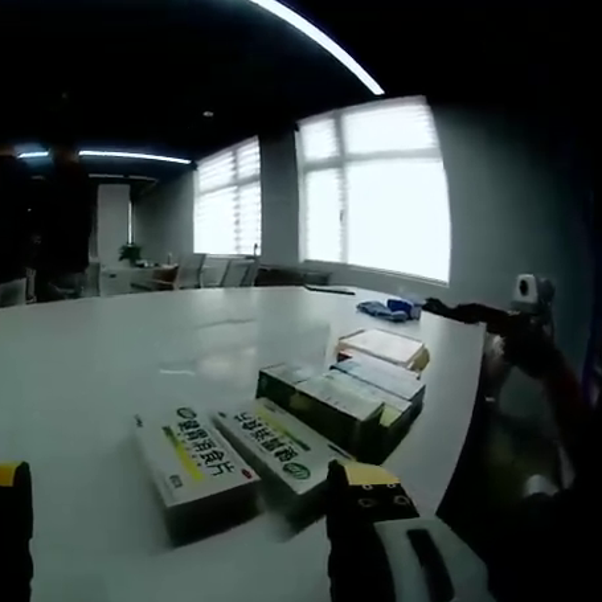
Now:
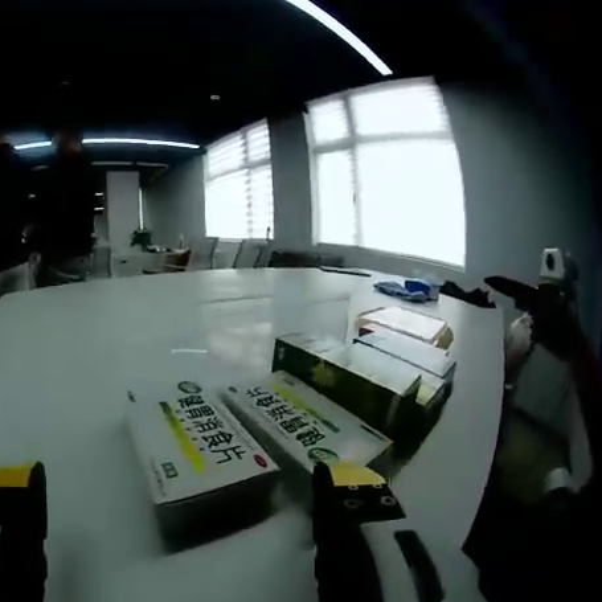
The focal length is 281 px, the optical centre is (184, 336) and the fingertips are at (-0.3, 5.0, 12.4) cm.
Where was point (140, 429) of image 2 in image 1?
[149, 449]
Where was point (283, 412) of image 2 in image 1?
[265, 434]
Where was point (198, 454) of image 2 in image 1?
[197, 468]
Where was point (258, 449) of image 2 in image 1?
[244, 464]
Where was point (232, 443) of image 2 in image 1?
[223, 460]
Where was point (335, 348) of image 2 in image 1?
[311, 378]
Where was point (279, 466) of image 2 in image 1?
[261, 477]
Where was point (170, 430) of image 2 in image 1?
[173, 450]
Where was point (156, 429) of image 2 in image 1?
[162, 449]
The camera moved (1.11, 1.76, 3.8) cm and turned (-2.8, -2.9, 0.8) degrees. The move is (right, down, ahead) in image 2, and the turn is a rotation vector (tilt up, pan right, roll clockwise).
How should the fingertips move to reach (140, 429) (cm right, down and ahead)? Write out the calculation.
Match in image 1: (149, 449)
Lens distortion: small
Corrected for the turn = (149, 449) rotated by (2.8, 2.9, -0.8) degrees = (165, 433)
Shift in x = 165 − 140 = 25 px
Pixels from centre = 165 − 184 = -19 px
Depth = (focal length × move right − pixels from centre × move ahead) / shift = (281 × 1.11 − (-19) × 3.8) / 25 = (311.91 − (-72.2)) / 25 = 384.11 / 25 = 15.4 cm
Right of the camera ≈ -2.5 cm
Down from the camera ≈ 5.3 cm
From the fingertips = (right, down, depth) − fingertips = (-2.5, 5.3, 15.4) − (-0.3, 5.0, 12.4) = (-2.2, 0.3, 3.0) cm
If I closed now, would that point be between the fingertips? no
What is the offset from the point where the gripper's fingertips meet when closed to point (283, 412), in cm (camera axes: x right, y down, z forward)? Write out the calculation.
Match in image 1: (265, 434)
Lens distortion: small
Corrected for the turn = (265, 434) rotated by (2.8, 2.9, -0.8) degrees = (281, 419)
Shift in y = 419 − 412 = 7 px, too small to triangulate
Depth by eye ≈ 16.7 cm
Right of the camera ≈ 6.3 cm
Down from the camera ≈ 4.8 cm
From the fingertips = (right, down, depth) − fingertips = (6.3, 4.8, 16.7) − (-0.3, 5.0, 12.4) = (6.6, -0.2, 4.3) cm
If I closed now, would that point be between the fingertips? no
